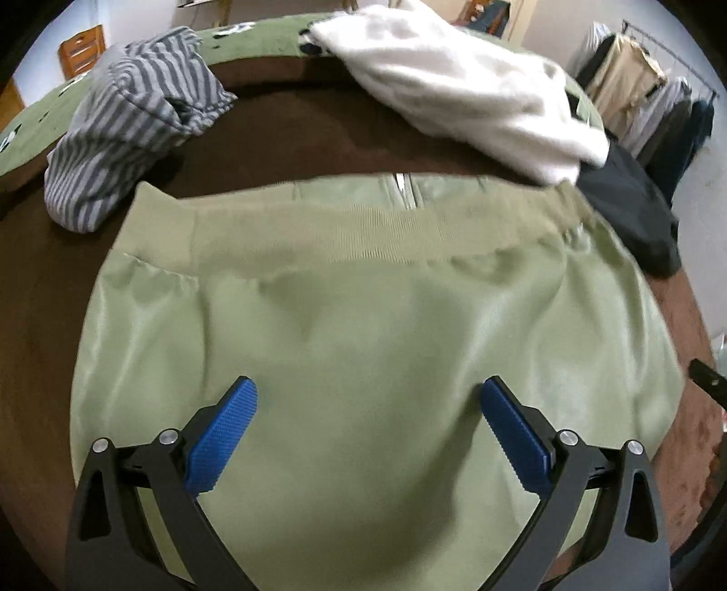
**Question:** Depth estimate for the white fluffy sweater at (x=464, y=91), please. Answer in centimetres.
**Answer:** 22.7

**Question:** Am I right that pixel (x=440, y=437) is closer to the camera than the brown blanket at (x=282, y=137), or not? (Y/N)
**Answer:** Y.

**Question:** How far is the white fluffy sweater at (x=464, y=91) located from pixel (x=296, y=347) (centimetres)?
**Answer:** 30.4

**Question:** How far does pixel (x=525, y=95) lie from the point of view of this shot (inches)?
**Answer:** 8.5

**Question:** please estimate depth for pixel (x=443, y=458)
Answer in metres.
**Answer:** 0.114

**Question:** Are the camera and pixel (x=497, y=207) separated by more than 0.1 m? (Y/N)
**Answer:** Y.

